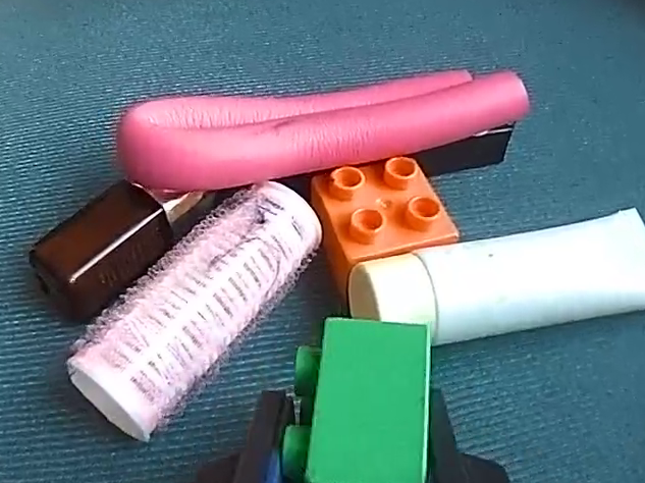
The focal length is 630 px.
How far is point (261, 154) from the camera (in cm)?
15.6
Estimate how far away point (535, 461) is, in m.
0.14
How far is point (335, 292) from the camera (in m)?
0.17
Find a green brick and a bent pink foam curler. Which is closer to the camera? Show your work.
Green brick: pixel (367, 444), depth ≈ 9.7 cm
Bent pink foam curler: pixel (168, 141), depth ≈ 14.9 cm
Comparison: 9.7 < 14.9
Closer: green brick
